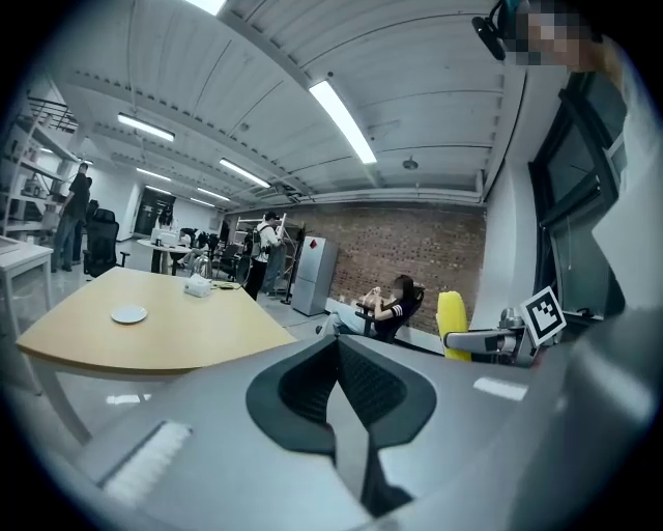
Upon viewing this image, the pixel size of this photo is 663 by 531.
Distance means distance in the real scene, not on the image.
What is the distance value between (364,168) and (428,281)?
2109 mm

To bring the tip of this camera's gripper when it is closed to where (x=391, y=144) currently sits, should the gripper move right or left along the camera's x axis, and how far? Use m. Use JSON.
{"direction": "right", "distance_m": 0.813}

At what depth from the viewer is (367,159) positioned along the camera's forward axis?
176.9 centimetres

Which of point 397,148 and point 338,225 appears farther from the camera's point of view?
point 338,225

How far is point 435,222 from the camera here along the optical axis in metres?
2.37

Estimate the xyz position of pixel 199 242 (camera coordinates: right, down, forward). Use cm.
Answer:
(-375.3, -51.5, 362.3)

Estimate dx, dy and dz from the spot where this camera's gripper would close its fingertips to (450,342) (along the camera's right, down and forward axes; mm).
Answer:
(165, 68, 71)

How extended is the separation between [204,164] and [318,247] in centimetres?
382.1

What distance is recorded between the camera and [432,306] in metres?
2.21

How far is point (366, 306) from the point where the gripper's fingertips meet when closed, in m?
1.98

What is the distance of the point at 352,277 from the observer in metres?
3.10

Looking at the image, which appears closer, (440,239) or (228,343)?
(228,343)

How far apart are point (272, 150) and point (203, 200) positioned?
3.69 m

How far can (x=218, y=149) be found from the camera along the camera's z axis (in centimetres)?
242.3

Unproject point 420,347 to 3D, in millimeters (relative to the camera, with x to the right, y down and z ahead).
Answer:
(1441, 1438, 2165)

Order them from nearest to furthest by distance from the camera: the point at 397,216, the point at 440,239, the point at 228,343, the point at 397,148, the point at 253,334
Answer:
the point at 228,343, the point at 253,334, the point at 397,148, the point at 440,239, the point at 397,216

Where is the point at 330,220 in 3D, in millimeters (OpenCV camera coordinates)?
(-27, -945, 3609)

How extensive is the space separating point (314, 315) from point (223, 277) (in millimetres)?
2409

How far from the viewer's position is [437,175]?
2113 mm

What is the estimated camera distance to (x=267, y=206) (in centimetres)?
505.6

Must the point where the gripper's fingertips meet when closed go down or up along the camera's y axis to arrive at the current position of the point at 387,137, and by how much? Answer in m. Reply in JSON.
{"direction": "up", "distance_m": 1.687}

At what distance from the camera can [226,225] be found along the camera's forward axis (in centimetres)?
463.4

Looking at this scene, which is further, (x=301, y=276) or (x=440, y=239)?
(x=301, y=276)

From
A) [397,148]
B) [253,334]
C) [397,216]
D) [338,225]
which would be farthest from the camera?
[338,225]

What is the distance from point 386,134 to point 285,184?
293.6 cm

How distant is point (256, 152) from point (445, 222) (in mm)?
3734

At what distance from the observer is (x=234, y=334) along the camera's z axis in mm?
531
